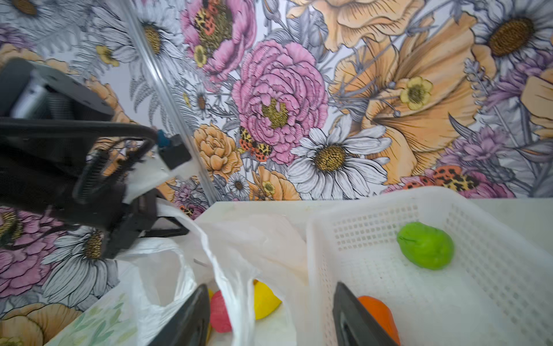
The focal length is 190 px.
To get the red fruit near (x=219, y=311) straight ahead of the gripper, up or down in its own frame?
down
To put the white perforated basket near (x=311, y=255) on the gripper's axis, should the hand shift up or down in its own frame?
down
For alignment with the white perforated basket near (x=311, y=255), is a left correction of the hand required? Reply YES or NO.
NO.
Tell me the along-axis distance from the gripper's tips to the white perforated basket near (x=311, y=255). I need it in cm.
17.7
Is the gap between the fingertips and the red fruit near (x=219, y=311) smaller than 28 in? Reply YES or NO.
YES.
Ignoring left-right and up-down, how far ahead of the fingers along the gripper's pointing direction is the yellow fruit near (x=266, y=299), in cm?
17.1
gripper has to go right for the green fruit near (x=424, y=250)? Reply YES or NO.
YES.
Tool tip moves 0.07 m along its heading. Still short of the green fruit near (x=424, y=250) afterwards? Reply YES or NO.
YES.
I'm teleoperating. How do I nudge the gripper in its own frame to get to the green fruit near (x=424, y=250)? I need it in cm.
right 25.4, down 14.6, forward 17.2
